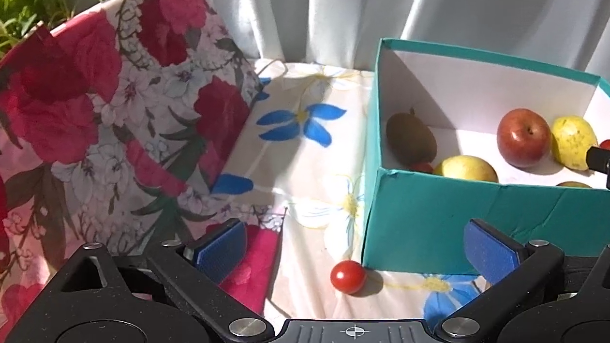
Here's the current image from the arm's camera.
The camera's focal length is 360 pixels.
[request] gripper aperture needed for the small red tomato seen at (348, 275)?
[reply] approx. 2.6 cm
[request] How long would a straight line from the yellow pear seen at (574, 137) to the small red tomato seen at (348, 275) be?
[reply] approx. 30.1 cm
